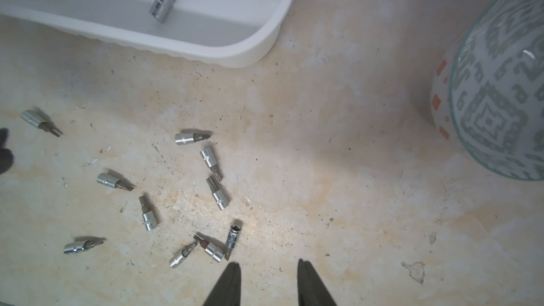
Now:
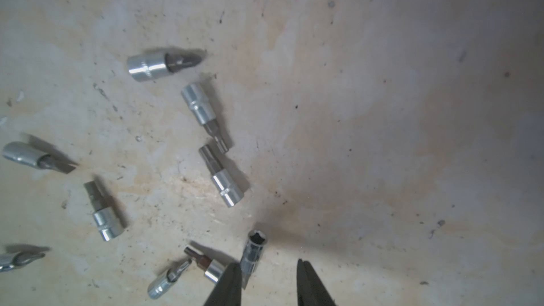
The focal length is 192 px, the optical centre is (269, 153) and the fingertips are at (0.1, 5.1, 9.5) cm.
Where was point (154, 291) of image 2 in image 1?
[173, 263]
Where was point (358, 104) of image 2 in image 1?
[285, 159]
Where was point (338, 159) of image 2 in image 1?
[278, 185]
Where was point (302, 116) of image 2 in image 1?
[259, 164]
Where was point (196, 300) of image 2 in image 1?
[197, 271]
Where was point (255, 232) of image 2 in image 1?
[234, 225]
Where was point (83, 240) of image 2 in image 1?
[129, 232]
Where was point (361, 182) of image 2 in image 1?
[290, 197]
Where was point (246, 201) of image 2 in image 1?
[230, 207]
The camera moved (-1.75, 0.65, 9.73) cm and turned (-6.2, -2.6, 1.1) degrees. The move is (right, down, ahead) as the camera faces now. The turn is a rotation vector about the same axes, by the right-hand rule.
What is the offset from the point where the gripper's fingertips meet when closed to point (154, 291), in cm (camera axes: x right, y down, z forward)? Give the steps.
Match in image 1: (173, 263)
Lens distortion: small
Corrected for the turn = (173, 263) rotated by (6.2, 2.6, -1.1) degrees = (190, 237)
Shift in y = 237 - 291 = -54 px
Pixels from centre = 237 - 153 = 84 px
Depth = (focal length * move down - pixels from centre * move ahead) / shift = (192 * 0.65 - 84 * 9.73) / (-54) = (124.8 - 817.32) / (-54) = -692.52 / (-54) = 12.8 cm
Right of the camera ≈ -7.7 cm
Down from the camera ≈ 8.6 cm
From the fingertips = (right, down, depth) - fingertips = (-7.7, 8.6, 12.8) - (0.1, 5.1, 9.5) = (-7.8, 3.5, 3.3) cm
Between the fingers? no
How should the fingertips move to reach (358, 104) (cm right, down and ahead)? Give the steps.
Match in image 1: (285, 159)
Lens distortion: small
Corrected for the turn = (285, 159) rotated by (6.2, 2.6, -1.1) degrees = (294, 138)
Shift in x = 294 - 358 = -64 px
Pixels from centre = 294 - 269 = 25 px
Depth = (focal length * move right - pixels from centre * move ahead) / shift = (192 * (-1.75) - 25 * 9.73) / (-64) = (-336 - 243.25) / (-64) = -579.25 / (-64) = 9.1 cm
Right of the camera = (x - centre x) * depth / focal length = (358 - 269) * 9.1 / 192 = 4.2 cm
Down from the camera = (y - centre y) * depth / focal length = (104 - 153) * 9.1 / 192 = -2.3 cm
From the fingertips = (right, down, depth) - fingertips = (4.2, -2.3, 9.1) - (0.1, 5.1, 9.5) = (4.1, -7.4, -0.4) cm
Between the fingers? no
